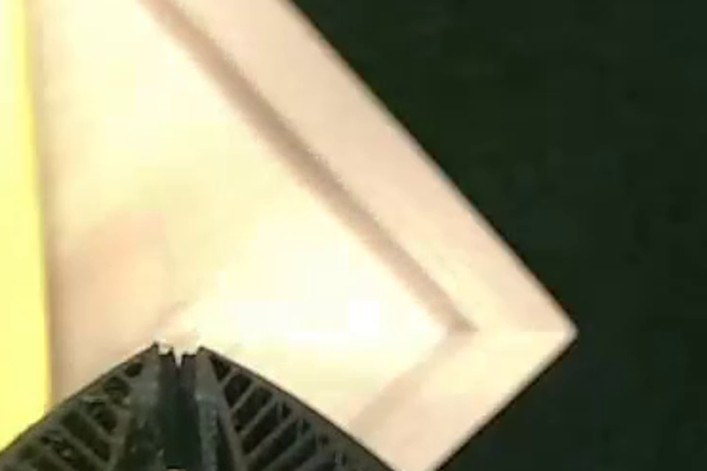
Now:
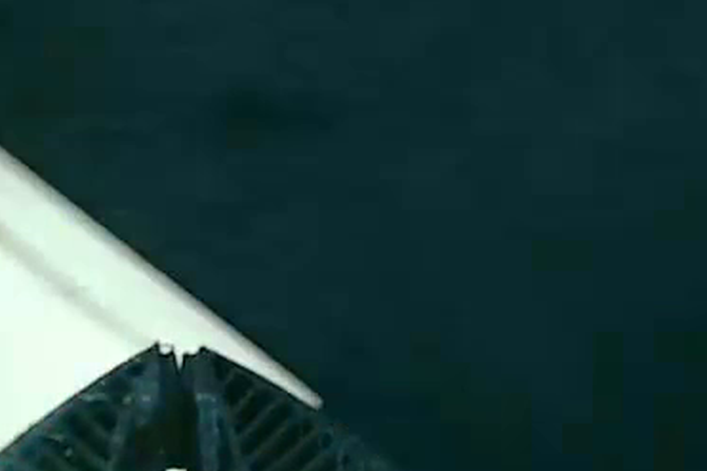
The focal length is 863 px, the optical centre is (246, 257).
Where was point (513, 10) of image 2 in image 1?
out of view
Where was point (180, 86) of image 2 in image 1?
out of view
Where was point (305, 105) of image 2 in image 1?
out of view
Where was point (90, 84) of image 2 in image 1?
out of view
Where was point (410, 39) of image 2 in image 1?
out of view
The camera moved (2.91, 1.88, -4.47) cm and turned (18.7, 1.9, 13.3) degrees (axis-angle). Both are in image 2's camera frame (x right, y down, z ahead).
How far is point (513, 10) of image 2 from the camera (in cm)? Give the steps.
In image 1: out of view, so can't triangulate
Estimated depth ≈ 19.0 cm
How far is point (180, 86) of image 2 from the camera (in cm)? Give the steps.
In image 1: out of view, so can't triangulate
Estimated depth ≈ 17.5 cm
